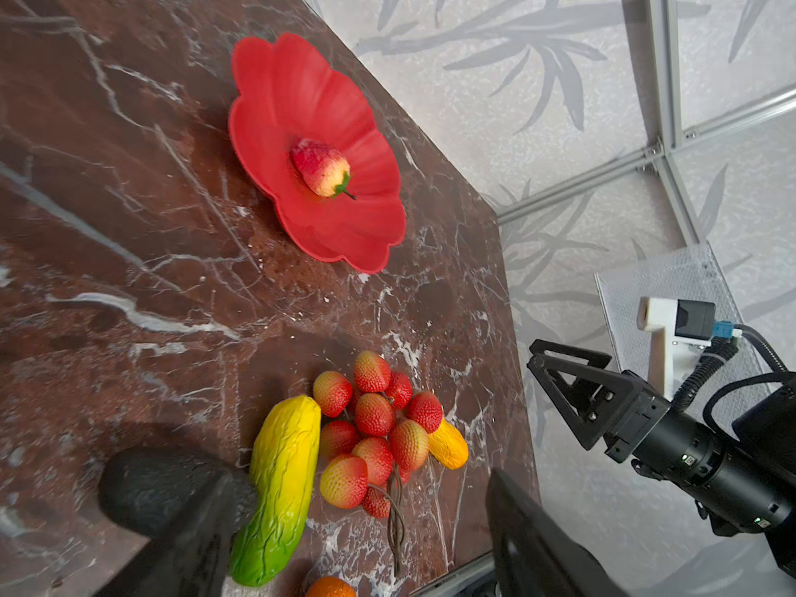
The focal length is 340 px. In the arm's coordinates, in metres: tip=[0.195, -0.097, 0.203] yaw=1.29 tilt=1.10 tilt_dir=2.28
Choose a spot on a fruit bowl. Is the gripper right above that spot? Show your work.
Fruit bowl: pixel (297, 100)
Going straight down, the gripper lands at: (155, 466)
Gap right in the image ≈ 0.086 m
Gap up in the image ≈ 0.356 m
Image right, in the arm's axes = (cos(yaw), sin(yaw)) = (cos(1.29), sin(1.29)) = (0.277, 0.961)
Image up, in the arm's axes = (-sin(yaw), cos(yaw)) = (-0.961, 0.277)
Move = gap right × image right + gap up × image up = 0.086 × (0.277, 0.961) + 0.356 × (-0.961, 0.277) = (-0.318, 0.181) m
Goal = tip + move = (0.195, -0.097) + (-0.318, 0.181) = (-0.123, 0.084) m
Length of the move = √((-0.318)² + 0.181²) = 0.366 m
Lined up (within 0.02 m)? 0.366 ≥ 0.02, so no
